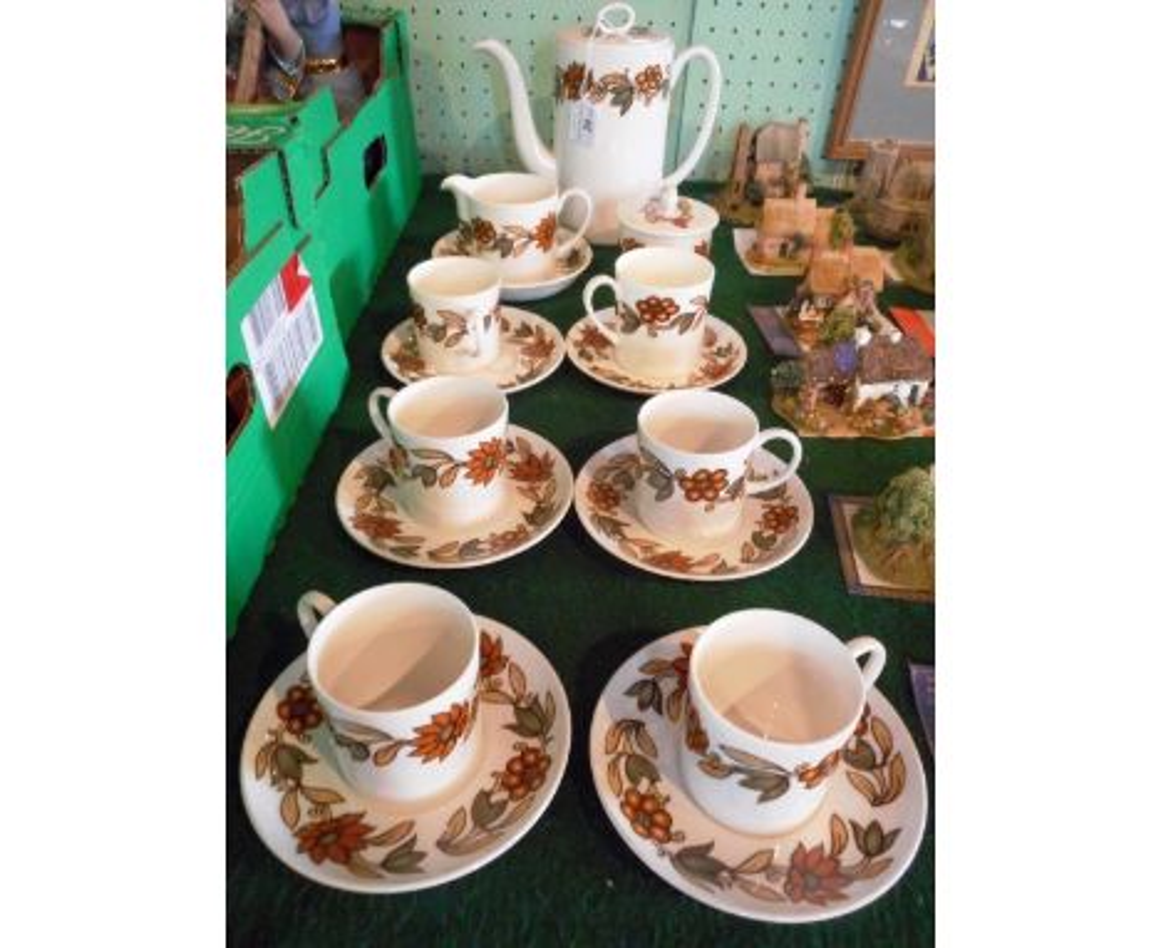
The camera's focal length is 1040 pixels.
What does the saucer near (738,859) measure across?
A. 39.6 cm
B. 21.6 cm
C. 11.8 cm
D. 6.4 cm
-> C
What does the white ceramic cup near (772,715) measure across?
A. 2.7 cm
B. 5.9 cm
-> B
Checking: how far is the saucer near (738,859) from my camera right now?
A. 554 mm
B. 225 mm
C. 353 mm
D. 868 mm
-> C
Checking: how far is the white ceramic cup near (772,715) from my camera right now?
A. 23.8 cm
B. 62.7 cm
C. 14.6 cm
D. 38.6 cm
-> D
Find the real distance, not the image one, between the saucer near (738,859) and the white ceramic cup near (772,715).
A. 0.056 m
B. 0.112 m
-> A
